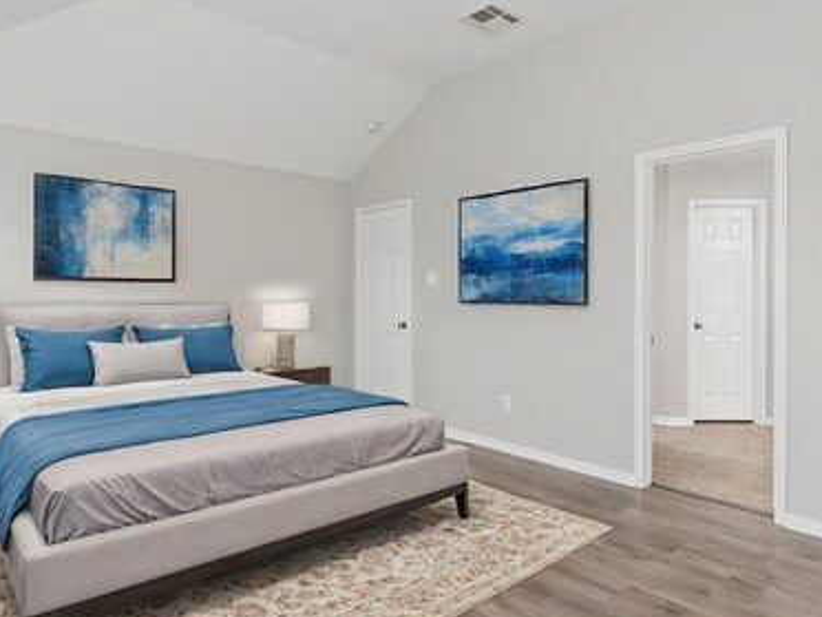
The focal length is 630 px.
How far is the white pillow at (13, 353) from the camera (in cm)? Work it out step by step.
Endpoints: (12, 325), (18, 388)
Physical size ≈ 41.8 cm
Size in the image = √((18 - 12)² + (388 - 325)²) = 63 px
Depth = focal length · physical size / size in the image = 630 · 41.8 / 63 = 418.0 cm
